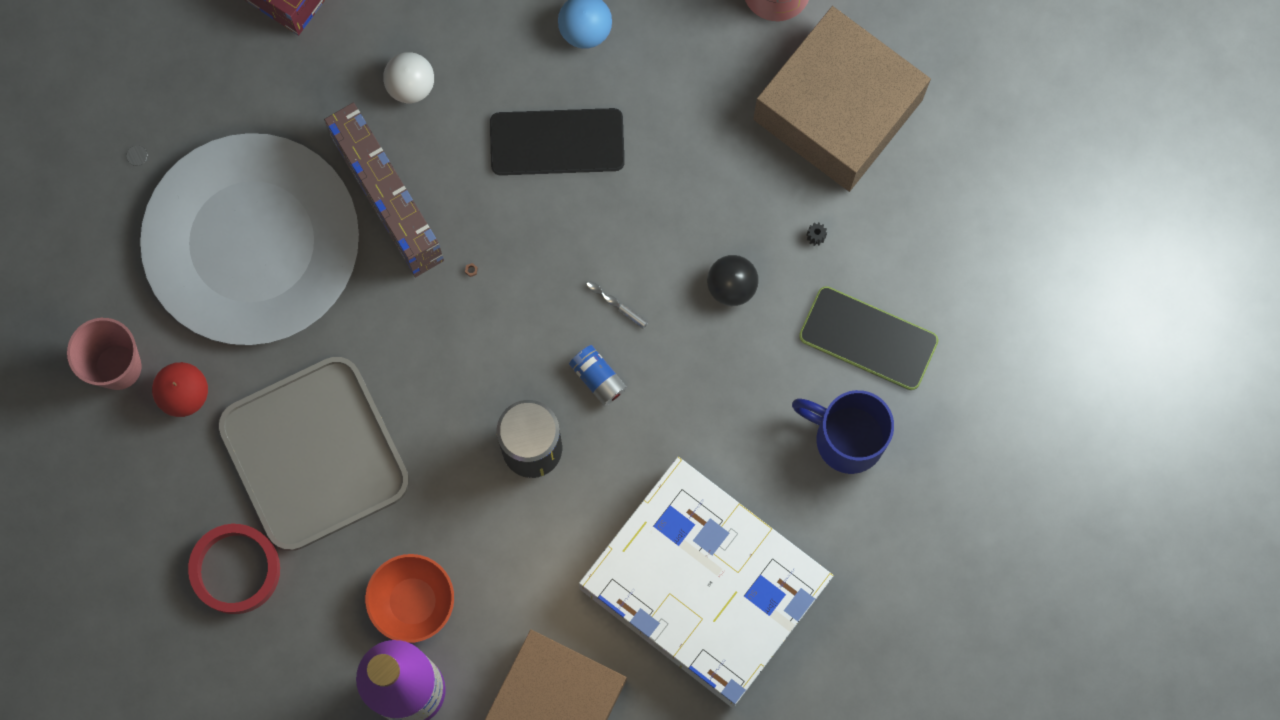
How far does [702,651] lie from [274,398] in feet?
1.80

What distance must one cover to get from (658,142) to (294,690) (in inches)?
28.61

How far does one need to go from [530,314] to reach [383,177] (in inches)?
8.79

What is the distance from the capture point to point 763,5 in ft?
9.03

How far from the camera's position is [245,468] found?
2692 mm

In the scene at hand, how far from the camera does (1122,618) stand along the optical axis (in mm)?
2667

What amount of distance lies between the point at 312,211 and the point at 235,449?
27.9cm

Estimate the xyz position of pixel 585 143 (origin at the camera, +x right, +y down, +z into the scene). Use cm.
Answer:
(-6.1, -24.3, 276.1)

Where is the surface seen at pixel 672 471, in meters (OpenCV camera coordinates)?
(0.035, 0.119, 2.631)

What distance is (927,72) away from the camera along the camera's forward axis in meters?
2.79

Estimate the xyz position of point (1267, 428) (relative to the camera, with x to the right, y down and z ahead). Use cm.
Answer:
(69.0, 7.5, 270.9)

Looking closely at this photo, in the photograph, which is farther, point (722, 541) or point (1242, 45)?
point (1242, 45)

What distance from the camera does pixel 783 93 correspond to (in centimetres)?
269.7

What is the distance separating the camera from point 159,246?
2.73 m

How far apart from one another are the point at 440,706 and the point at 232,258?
1.800 feet

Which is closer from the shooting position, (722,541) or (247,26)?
(722,541)

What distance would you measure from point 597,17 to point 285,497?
63.2 centimetres

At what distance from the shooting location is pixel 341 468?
8.833 ft

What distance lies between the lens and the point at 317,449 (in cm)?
269.6

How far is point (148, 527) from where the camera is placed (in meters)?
2.68
